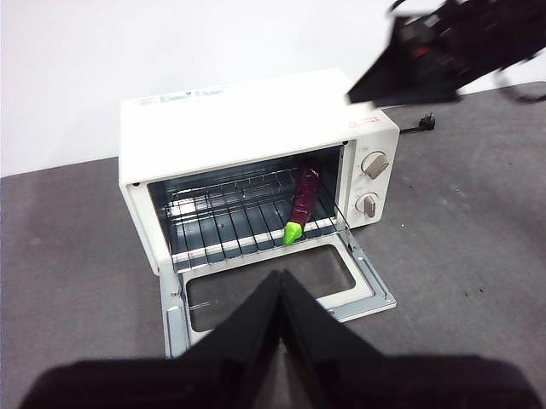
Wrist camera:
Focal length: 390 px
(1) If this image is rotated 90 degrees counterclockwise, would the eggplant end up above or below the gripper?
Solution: Above.
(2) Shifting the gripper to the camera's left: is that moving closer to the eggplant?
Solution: No.
